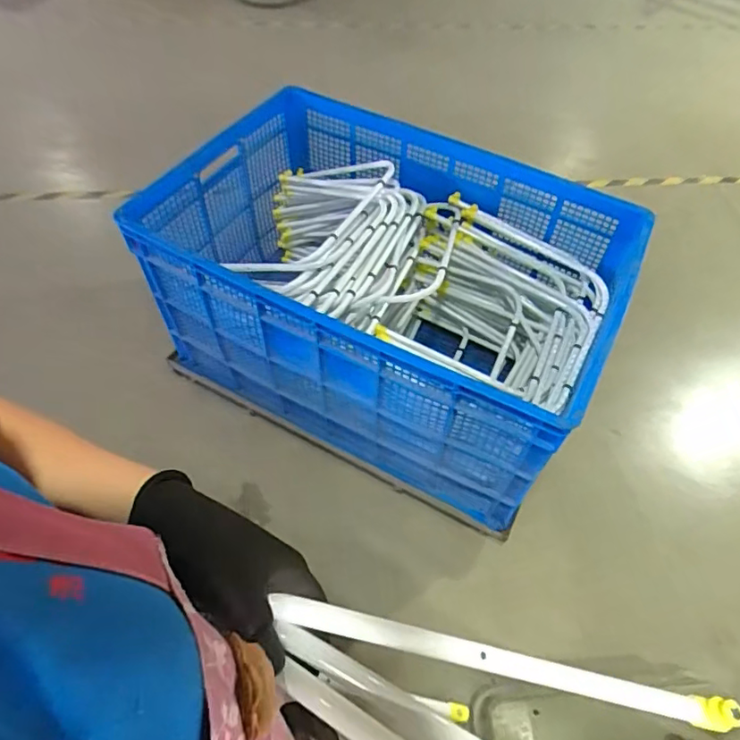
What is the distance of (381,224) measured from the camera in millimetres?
1276

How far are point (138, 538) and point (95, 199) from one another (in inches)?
82.98

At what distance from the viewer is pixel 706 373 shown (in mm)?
1699

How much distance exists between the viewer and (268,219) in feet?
5.50

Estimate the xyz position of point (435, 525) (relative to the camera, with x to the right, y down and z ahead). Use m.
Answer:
(0.176, 0.410, 1.444)

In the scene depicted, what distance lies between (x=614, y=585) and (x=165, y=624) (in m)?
1.45

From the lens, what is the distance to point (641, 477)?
1.51 meters

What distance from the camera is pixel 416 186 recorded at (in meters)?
1.53

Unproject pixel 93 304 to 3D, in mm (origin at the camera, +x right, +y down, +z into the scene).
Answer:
(-1016, -246, 2048)

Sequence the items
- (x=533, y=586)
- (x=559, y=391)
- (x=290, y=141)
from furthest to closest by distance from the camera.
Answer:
1. (x=290, y=141)
2. (x=533, y=586)
3. (x=559, y=391)

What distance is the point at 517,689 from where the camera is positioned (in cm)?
119.0

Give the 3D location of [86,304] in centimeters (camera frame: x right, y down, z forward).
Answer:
(-104.2, -24.6, 204.8)

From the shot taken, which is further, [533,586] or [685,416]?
[685,416]

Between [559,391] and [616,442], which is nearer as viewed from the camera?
[559,391]

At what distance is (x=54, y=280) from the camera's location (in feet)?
6.84

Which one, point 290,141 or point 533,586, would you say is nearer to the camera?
point 533,586

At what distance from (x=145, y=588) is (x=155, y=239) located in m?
1.05

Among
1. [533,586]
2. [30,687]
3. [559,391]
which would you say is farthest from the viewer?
[533,586]

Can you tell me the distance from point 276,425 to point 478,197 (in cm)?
86.9

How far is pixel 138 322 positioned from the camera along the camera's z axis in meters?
1.98

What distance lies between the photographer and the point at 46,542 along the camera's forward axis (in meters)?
0.22

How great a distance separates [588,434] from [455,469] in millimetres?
498

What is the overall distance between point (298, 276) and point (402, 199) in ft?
1.28
